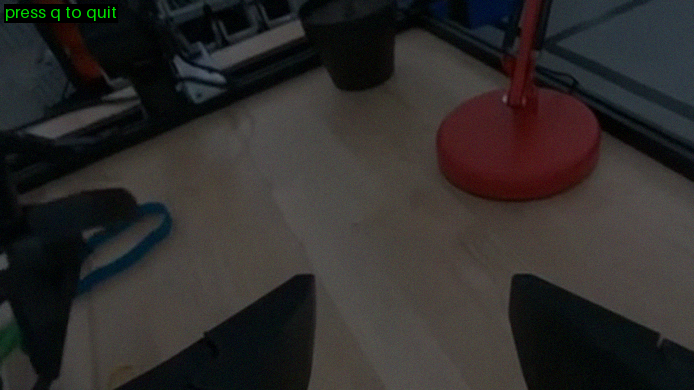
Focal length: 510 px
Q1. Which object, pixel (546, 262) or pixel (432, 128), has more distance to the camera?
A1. pixel (432, 128)

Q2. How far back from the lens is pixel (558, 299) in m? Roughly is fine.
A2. 0.09

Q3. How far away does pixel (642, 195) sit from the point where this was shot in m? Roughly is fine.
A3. 0.40

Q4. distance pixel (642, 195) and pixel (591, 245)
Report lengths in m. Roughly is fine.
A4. 0.07

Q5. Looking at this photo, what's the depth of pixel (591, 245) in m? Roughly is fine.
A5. 0.38

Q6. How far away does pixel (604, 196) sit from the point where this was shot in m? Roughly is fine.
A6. 0.41

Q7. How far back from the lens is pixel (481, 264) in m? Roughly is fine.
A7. 0.39

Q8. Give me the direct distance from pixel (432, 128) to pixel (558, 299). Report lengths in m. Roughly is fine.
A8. 0.46

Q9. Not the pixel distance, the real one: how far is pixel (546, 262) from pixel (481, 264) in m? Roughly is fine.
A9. 0.05

